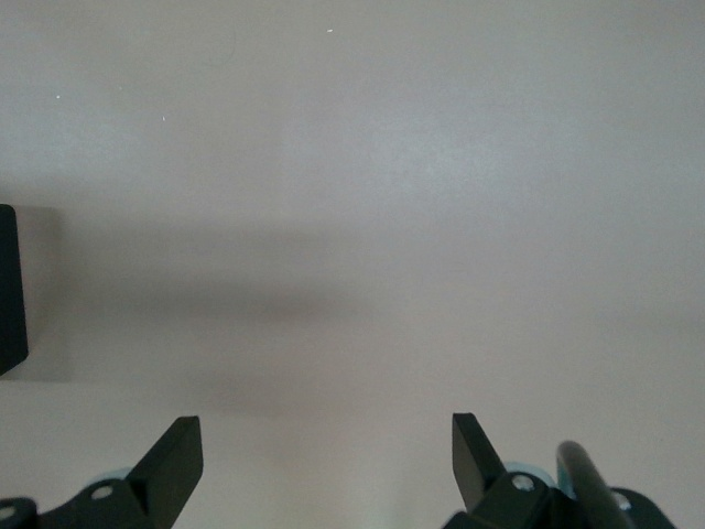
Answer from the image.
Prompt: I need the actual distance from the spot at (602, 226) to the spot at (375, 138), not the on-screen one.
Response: Measured point to point, the spot at (602, 226) and the spot at (375, 138) are 13 in apart.

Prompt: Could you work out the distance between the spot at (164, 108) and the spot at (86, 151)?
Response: From the spot at (164, 108) to the spot at (86, 151) it is 5 in.

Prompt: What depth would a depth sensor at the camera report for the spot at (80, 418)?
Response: Measured from the camera, the spot at (80, 418) is 25 in away.

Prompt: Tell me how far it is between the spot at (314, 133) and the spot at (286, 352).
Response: The direct distance between the spot at (314, 133) and the spot at (286, 352) works out to 12 in.

